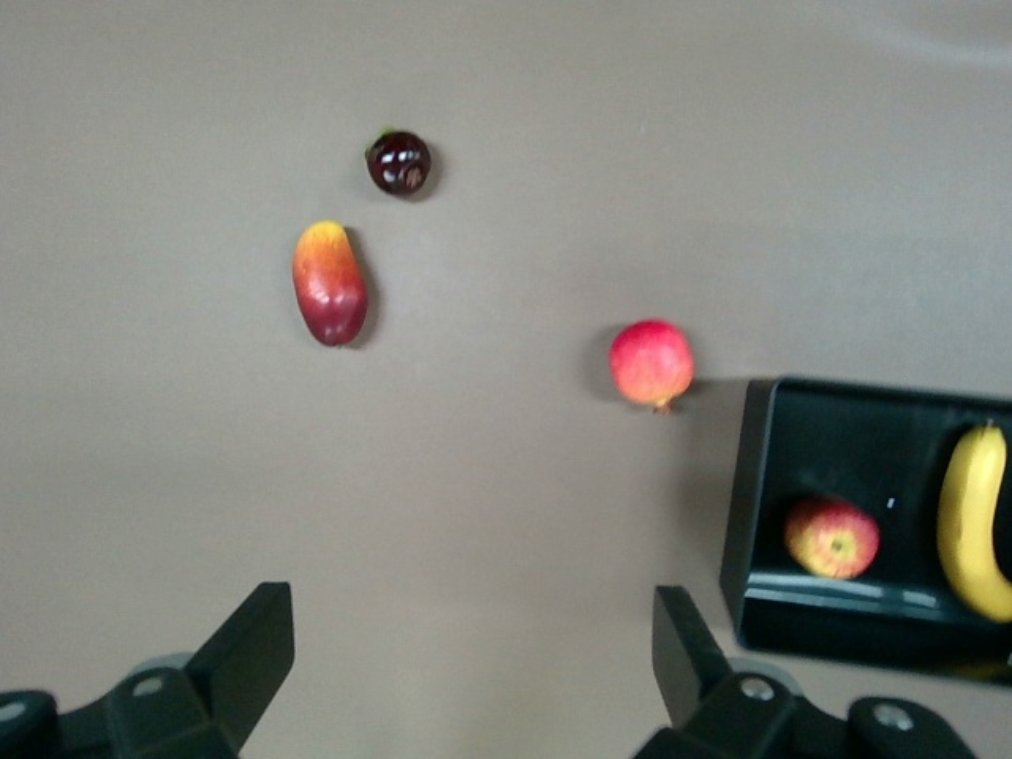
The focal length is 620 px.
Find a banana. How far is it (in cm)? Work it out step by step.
Location: (968, 502)
Edge pixels: (969, 431), (975, 611)
Size in the image = √((975 − 969)² + (611 − 431)²) = 180 px
True size ≈ 17.1 cm
Depth = focal length × true size / size in the image = 620 × 17.1 / 180 = 58.9 cm
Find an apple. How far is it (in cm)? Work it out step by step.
Location: (830, 536)
Edge pixels: (825, 577), (838, 499)
Size in the image = √((838 − 825)² + (577 − 499)²) = 79 px
True size ≈ 7.1 cm
Depth = focal length × true size / size in the image = 620 × 7.1 / 79 = 55.7 cm
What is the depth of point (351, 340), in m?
0.637
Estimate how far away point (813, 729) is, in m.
0.101
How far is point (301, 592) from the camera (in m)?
0.671
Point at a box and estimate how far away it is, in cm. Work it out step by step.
Location: (873, 446)
Edge pixels: (862, 661), (892, 388)
Size in the image = √((892 − 862)² + (661 − 388)²) = 275 px
True size ≈ 25.3 cm
Depth = focal length × true size / size in the image = 620 × 25.3 / 275 = 57.0 cm
